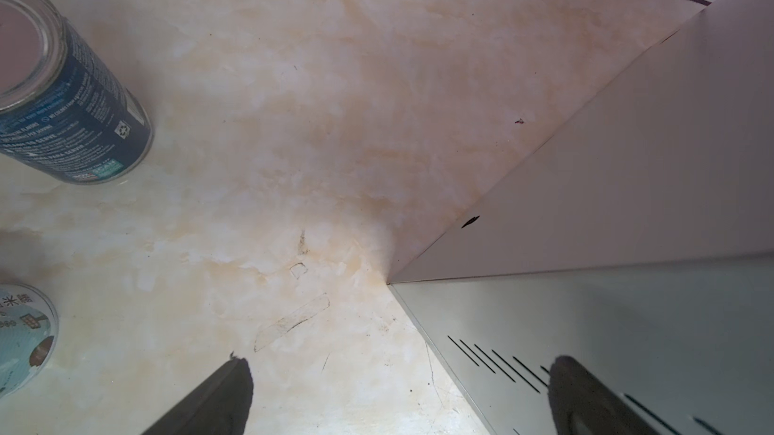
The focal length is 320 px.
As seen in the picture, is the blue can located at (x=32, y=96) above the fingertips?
Yes.
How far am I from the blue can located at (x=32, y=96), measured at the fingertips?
23.6 centimetres away.
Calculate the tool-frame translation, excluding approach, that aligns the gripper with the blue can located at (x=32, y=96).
Move 19.6 centimetres left and 5.6 centimetres up.
